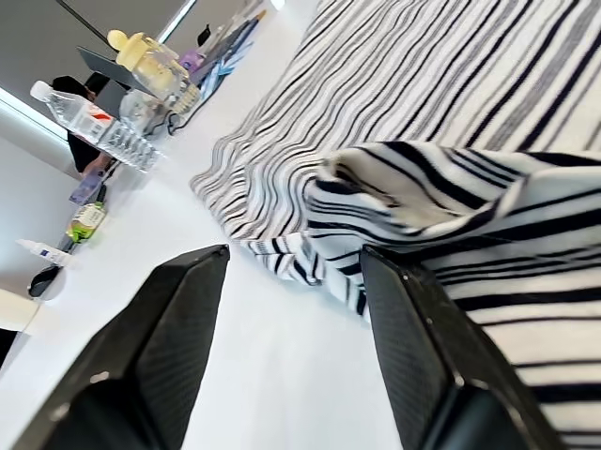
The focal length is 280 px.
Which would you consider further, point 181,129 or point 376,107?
point 181,129

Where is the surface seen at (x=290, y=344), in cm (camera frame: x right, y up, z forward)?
(-0.6, -4.7, 12.9)

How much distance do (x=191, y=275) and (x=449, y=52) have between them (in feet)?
0.56

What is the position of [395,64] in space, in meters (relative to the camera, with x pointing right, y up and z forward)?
(0.059, 0.112, 0.181)

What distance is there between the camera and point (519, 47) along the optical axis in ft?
0.40

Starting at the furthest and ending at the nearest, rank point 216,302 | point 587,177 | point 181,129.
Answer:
point 181,129 → point 216,302 → point 587,177

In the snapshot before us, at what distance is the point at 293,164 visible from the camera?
6.91 inches

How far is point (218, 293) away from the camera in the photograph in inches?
3.68

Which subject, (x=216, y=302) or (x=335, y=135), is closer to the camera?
(x=216, y=302)

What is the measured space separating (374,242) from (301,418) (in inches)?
2.87

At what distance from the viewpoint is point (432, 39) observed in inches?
6.62

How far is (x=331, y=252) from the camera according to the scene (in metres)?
0.11

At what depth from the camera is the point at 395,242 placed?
8.8 cm

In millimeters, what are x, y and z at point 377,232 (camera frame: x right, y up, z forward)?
(24, 2, 90)

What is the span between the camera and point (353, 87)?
19.9cm

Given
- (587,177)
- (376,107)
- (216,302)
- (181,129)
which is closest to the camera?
(587,177)

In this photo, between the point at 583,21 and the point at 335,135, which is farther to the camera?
the point at 335,135

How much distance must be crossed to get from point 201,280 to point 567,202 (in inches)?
3.77

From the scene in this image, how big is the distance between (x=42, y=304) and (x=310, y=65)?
745mm

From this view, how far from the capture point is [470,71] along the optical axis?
13.4 centimetres

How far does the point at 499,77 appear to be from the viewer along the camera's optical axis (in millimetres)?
121

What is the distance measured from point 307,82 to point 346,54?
39 millimetres

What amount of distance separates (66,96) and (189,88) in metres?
0.23
